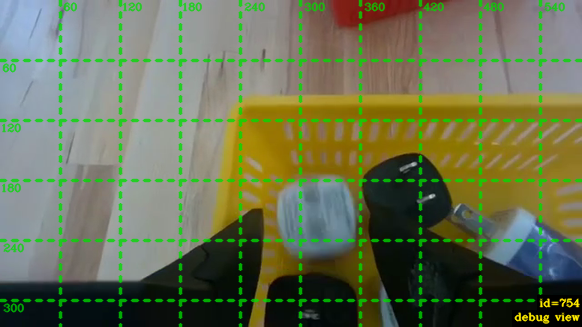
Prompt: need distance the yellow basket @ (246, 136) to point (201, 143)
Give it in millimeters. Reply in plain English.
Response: Straight line: 68 millimetres.

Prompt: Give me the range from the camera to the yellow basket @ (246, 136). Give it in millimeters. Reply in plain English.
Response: I'd say 115 millimetres.

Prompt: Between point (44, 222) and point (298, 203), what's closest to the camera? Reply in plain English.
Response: Closer: point (298, 203)

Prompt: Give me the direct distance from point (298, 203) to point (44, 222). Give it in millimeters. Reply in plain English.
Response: Close to 160 millimetres.

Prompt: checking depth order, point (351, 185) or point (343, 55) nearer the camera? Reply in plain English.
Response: Looks like point (351, 185).

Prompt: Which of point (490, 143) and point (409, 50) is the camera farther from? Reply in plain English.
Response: Probably point (409, 50).

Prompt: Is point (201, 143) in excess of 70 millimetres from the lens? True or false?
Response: True.

